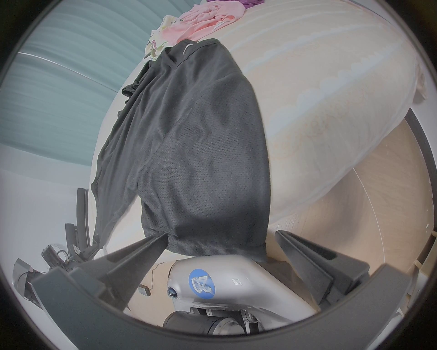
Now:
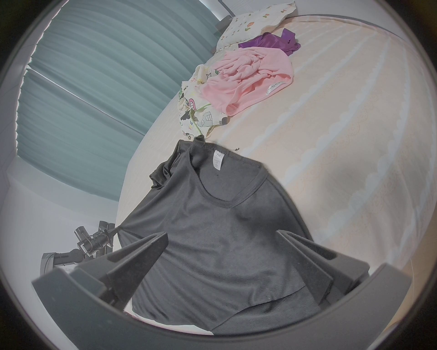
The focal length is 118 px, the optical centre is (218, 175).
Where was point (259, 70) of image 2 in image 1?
[215, 16]
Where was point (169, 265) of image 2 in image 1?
[116, 172]
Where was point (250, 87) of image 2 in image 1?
[202, 27]
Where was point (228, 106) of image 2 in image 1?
[179, 40]
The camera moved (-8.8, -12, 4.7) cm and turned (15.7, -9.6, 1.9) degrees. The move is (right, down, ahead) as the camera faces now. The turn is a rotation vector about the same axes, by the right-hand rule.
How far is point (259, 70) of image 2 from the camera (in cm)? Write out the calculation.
Same point in image 1: (215, 16)
Lens distortion: too large to triangulate
Estimated depth ≈ 22.6 cm
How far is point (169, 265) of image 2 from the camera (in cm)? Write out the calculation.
Same point in image 1: (116, 172)
Lens distortion: too large to triangulate
Estimated depth ≈ 19.6 cm
